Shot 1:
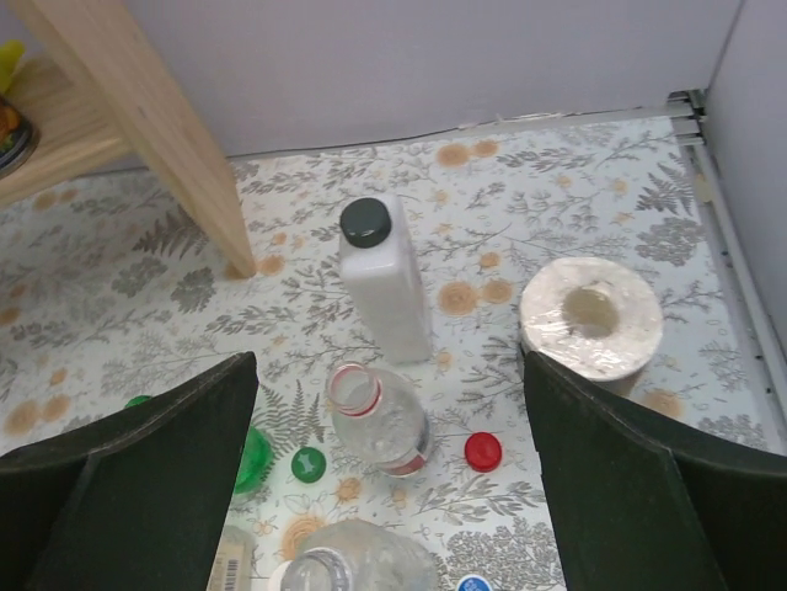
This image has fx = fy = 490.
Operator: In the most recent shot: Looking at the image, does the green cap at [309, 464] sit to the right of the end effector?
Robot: nope
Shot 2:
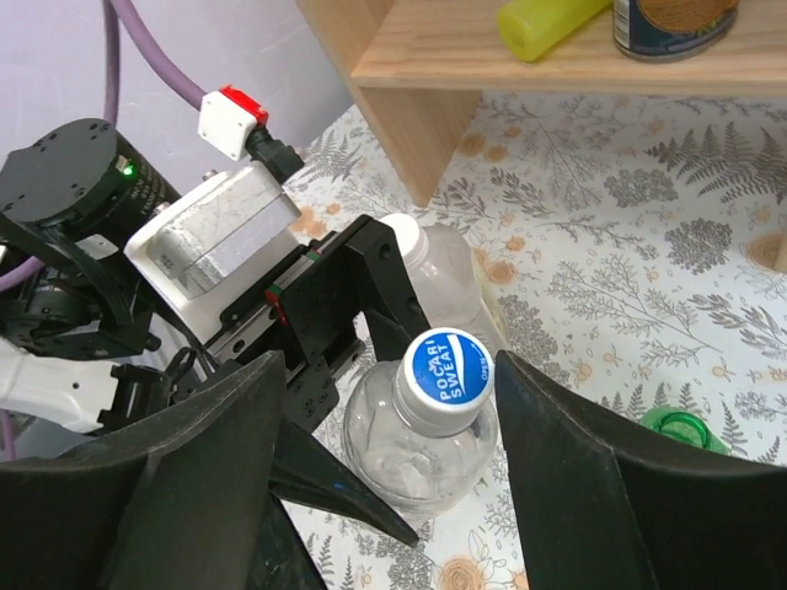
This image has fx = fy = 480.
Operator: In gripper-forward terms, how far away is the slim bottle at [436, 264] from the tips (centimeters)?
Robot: ~15.4 cm
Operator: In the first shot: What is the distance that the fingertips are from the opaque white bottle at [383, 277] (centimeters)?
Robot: ~19.1 cm
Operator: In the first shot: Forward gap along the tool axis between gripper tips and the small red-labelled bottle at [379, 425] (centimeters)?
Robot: ~5.5 cm
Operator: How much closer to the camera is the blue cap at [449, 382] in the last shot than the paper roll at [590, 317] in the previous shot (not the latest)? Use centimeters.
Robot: 19.2 cm
